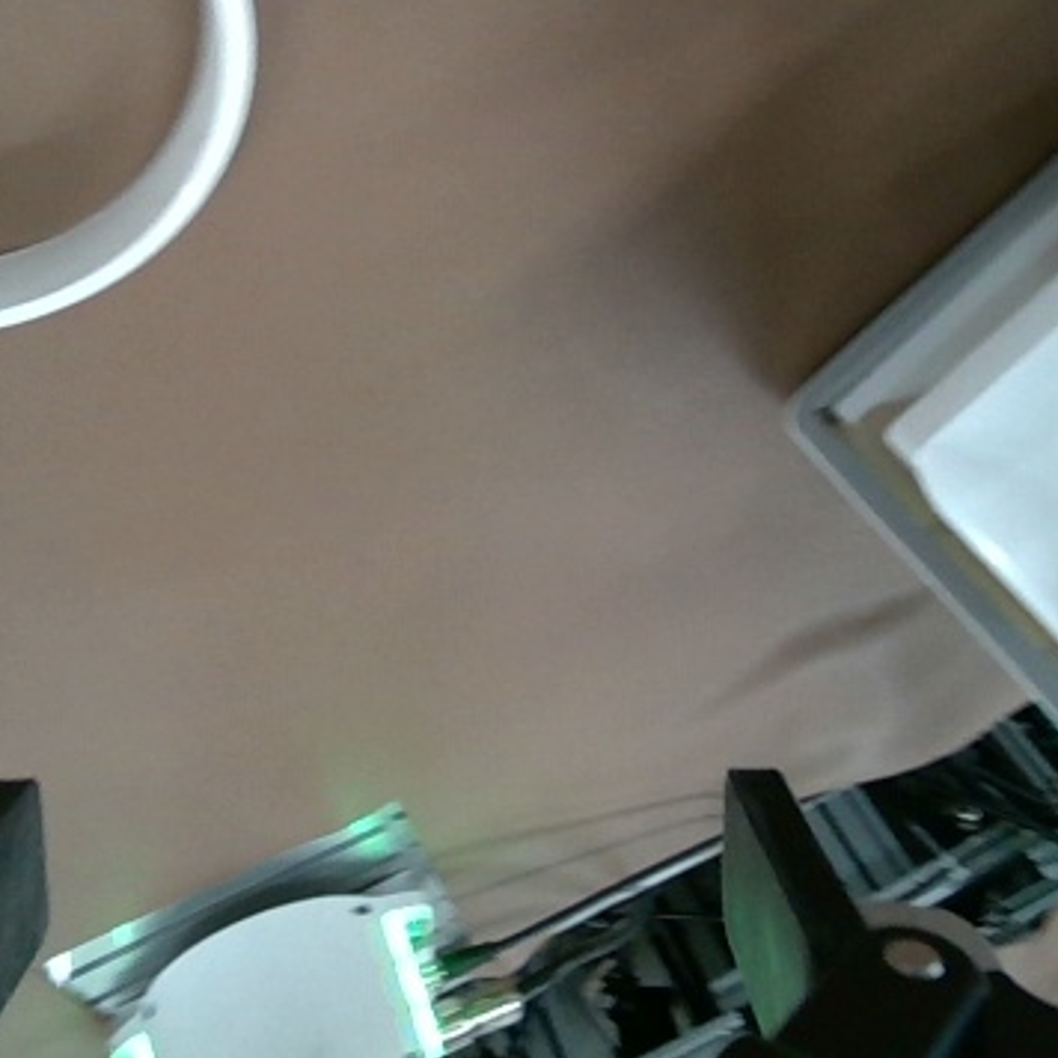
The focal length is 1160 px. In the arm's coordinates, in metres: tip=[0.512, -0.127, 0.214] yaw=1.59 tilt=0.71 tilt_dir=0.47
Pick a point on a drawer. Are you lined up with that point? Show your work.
Drawer: at (1053, 503)
Going straight down, the gripper lands at: (143, 111)
Gap right in the picture ≈ 0.282 m
Gap up in the picture ≈ -0.166 m
Picture right, in the arm's axes = (cos(yaw), sin(yaw)) = (cos(1.59), sin(1.59)) = (-0.019, 1.000)
Picture up, in the arm's axes = (-sin(yaw), cos(yaw)) = (-1.000, -0.019)
Move = gap right × picture right + gap up × picture up = 0.282 × (-0.019, 1.000) + (-0.166) × (-1.000, -0.019) = (0.161, 0.285) m
Goal = tip + move = (0.512, -0.127) + (0.161, 0.285) = (0.673, 0.158) m
Distance to move = √(0.161² + 0.285²) = 0.327 m
Lined up (within 0.02 m)? 0.327 ≥ 0.02, so no
